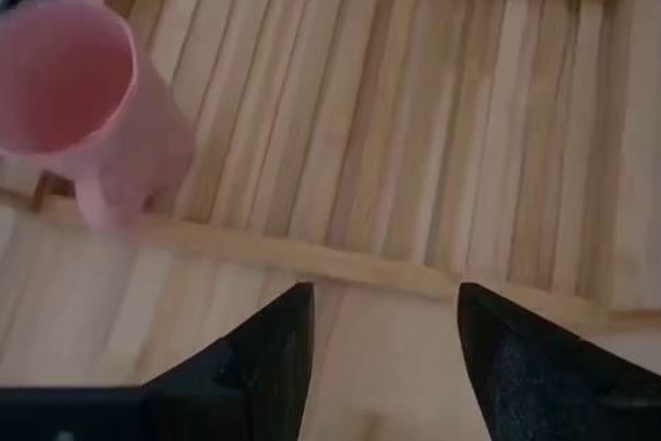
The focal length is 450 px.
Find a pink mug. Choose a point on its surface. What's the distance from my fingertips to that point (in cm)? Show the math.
Where the fingertips would meet: at (394, 308), depth ≈ 11.0 cm
Pink mug: at (68, 107), depth ≈ 26.0 cm
Forward = object depth - fingertip depth = 26.0 - 11.0 = 15.0 cm
Right of the fingertips ≈ -17.7 cm
Down from the fingertips ≈ -9.1 cm
Total distance = √(forward² + right² + down²) = √(15.0² + (-17.7)² + (-9.1)²) = 24.9 cm
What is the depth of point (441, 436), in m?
0.271
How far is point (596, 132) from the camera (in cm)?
30.5
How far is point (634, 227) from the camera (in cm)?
27.1
